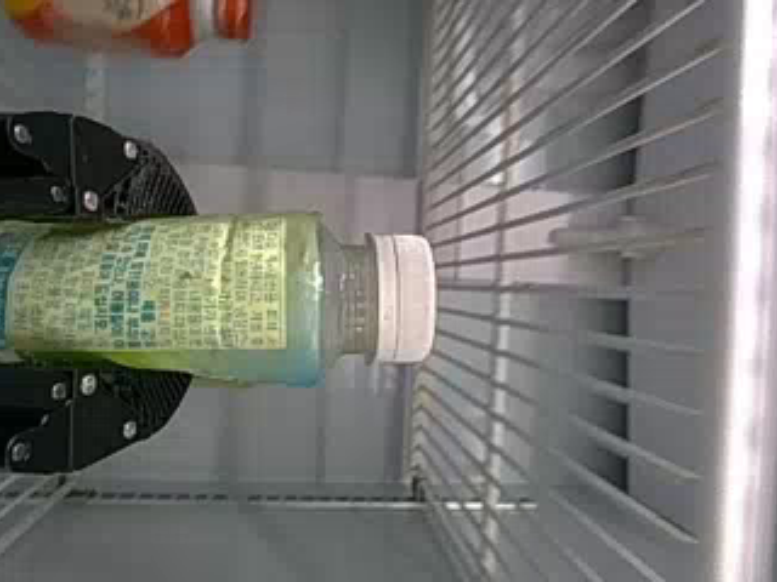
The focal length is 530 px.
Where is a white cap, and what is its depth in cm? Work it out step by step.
Location: (406, 272)
Edges: (401, 236), (409, 362)
Apparent size = √((409 − 401)² + (362 − 236)²) = 126 px
Physical size ≈ 4.0 cm
Distance = focal length × physical size ÷ apparent size = 530 × 4.0 ÷ 126 = 16.8 cm
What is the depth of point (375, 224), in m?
0.455
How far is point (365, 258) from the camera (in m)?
0.164
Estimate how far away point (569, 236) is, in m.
0.467
